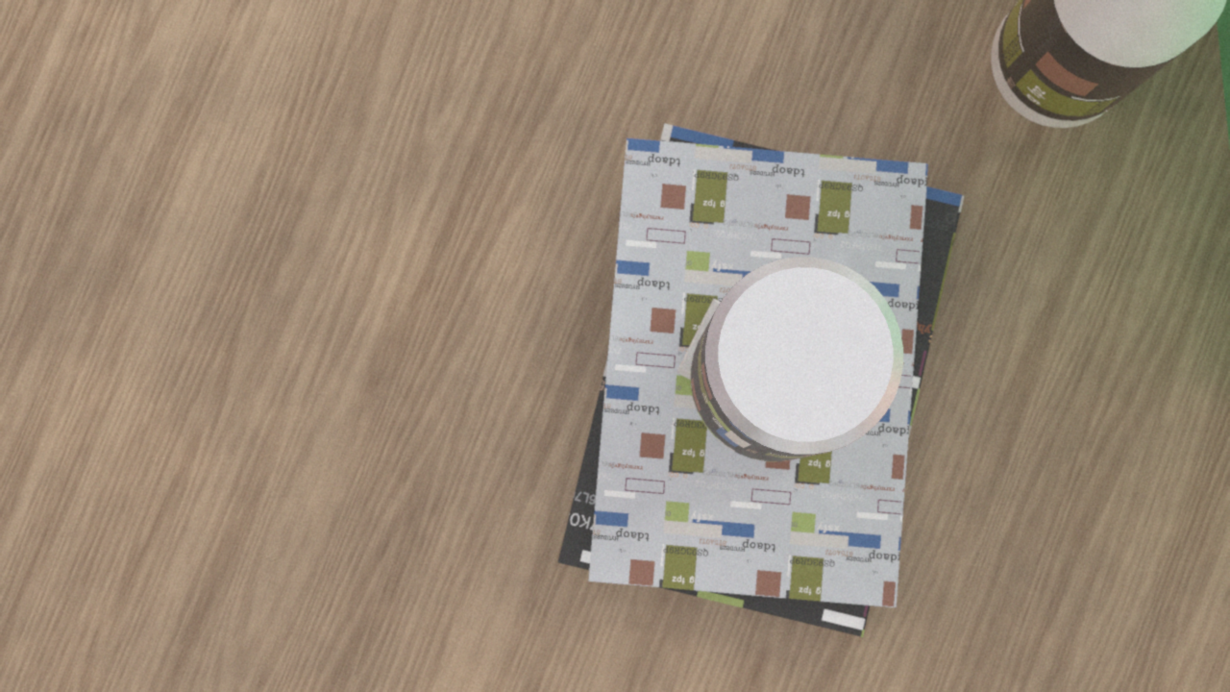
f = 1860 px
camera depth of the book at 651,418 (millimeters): 767
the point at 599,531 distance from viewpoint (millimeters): 763
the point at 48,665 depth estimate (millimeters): 791
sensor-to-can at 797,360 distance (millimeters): 616
